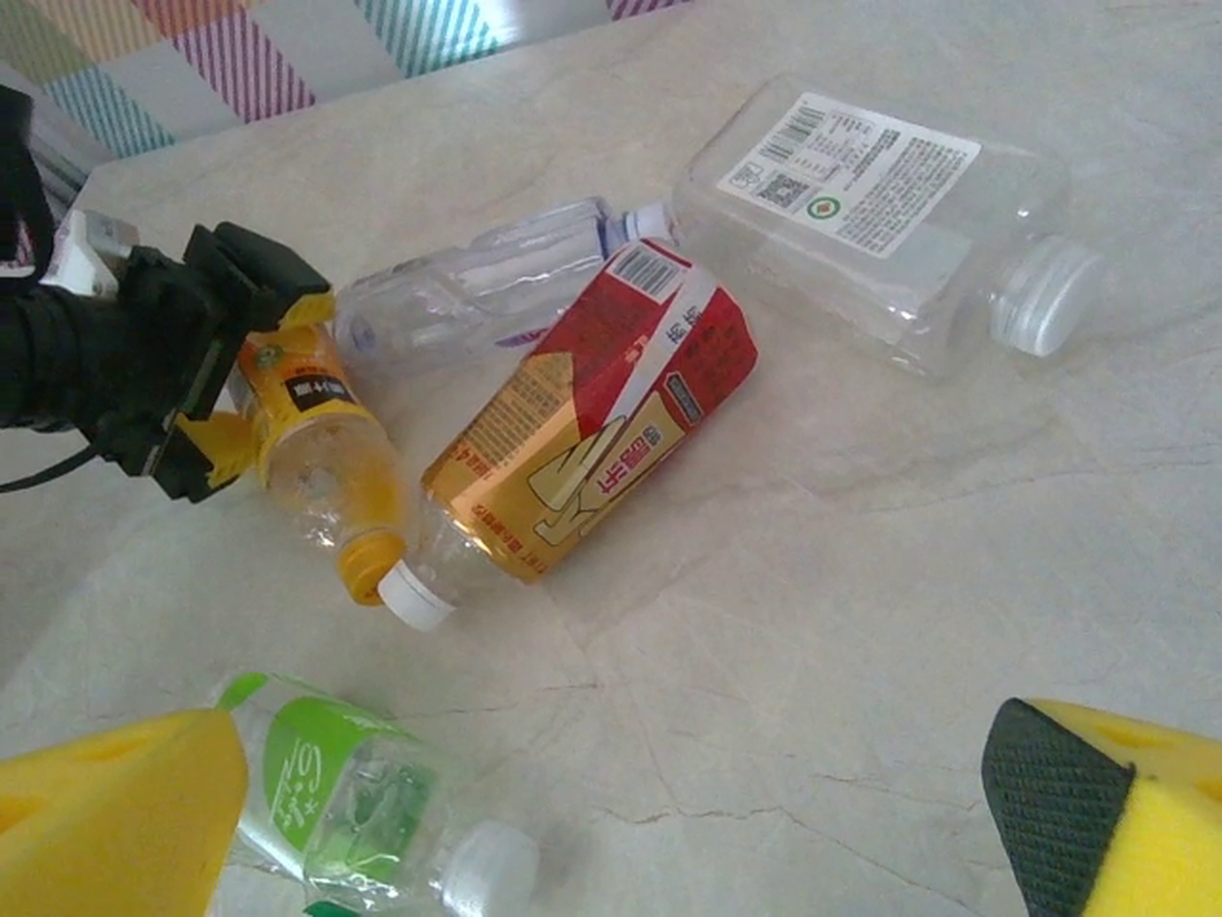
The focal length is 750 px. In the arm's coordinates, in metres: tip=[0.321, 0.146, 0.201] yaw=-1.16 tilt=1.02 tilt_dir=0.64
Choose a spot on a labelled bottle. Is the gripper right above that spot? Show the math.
Labelled bottle: at (905, 224)
Where the gripper would land: (819, 832)
Gap right in the picture ≈ 0.068 m
Gap up in the picture ≈ 0.196 m
Picture right, in the arm's axes = (cos(yaw), sin(yaw)) = (cos(-1.16), sin(-1.16)) = (0.399, -0.917)
Picture up, in the arm's axes = (-sin(yaw), cos(yaw)) = (0.917, 0.399)
Move = gap right × picture right + gap up × picture up = 0.068 × (0.399, -0.917) + 0.196 × (0.917, 0.399) = (0.207, 0.016) m
Goal = tip + move = (0.321, 0.146) + (0.207, 0.016) = (0.528, 0.162) m
Length of the move = √(0.207² + 0.016²) = 0.208 m
Lined up (within 0.02 m)? 0.208 ≥ 0.02, so no
